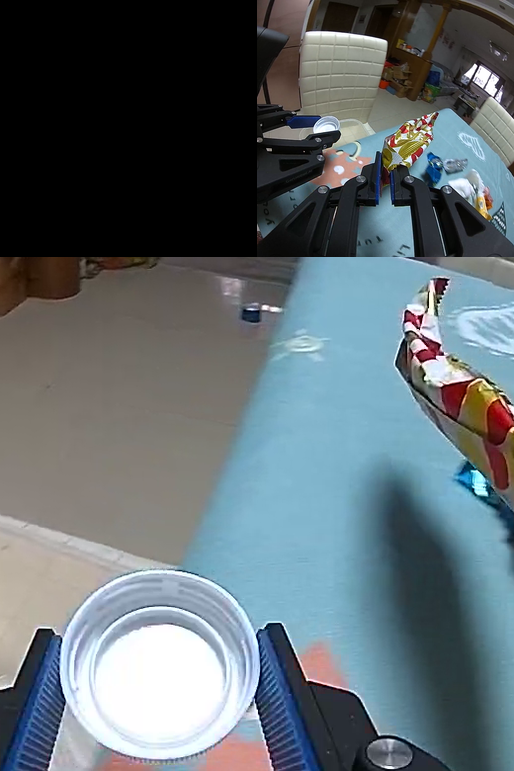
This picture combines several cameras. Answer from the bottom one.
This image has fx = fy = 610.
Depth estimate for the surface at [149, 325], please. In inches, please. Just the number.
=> 82.3
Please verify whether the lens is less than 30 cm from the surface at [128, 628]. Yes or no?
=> yes
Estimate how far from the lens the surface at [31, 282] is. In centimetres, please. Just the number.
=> 211.2
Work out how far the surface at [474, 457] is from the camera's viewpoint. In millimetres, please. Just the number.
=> 169
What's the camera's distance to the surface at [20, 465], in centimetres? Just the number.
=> 142.5
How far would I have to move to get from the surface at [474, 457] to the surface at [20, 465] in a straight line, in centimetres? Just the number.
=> 141.7
